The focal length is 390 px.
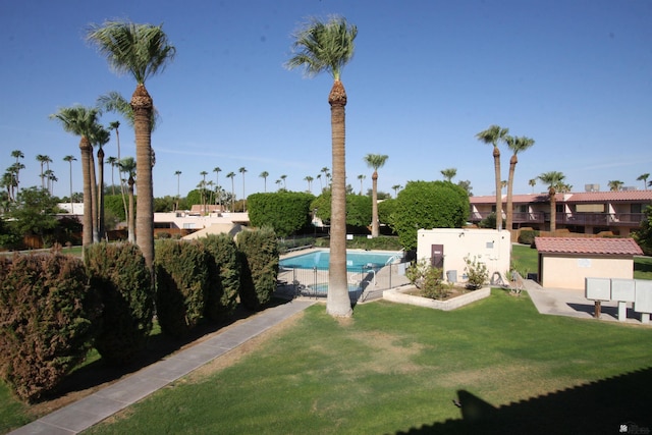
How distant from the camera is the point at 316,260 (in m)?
36.2

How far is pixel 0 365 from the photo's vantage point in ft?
24.8

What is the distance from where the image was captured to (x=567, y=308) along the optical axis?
1572 centimetres

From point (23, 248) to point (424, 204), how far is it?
41021 mm

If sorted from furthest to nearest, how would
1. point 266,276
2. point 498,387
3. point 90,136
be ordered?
point 90,136
point 266,276
point 498,387

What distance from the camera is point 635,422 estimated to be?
22.5ft

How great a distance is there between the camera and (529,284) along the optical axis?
20875mm

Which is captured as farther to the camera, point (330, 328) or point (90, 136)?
point (90, 136)

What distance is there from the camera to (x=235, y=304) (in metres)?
14.0

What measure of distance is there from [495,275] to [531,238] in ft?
89.0

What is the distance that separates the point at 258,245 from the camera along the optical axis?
15.9 meters

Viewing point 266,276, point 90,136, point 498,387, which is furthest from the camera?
point 90,136

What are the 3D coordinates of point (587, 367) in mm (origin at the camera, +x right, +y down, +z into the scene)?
(6403, 3670, 9484)

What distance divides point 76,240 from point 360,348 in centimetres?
4682

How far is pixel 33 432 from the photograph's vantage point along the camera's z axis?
684 centimetres

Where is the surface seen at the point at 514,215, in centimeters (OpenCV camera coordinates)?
(2641, -28, 5409)

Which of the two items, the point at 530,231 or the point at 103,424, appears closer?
the point at 103,424

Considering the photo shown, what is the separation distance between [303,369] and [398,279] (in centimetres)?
1425

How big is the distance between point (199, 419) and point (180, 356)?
380 centimetres

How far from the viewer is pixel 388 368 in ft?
32.0

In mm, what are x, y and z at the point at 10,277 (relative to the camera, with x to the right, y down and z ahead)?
(-6091, 1161, 7477)

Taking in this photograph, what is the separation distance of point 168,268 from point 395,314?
337 inches

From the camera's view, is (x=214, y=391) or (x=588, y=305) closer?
(x=214, y=391)
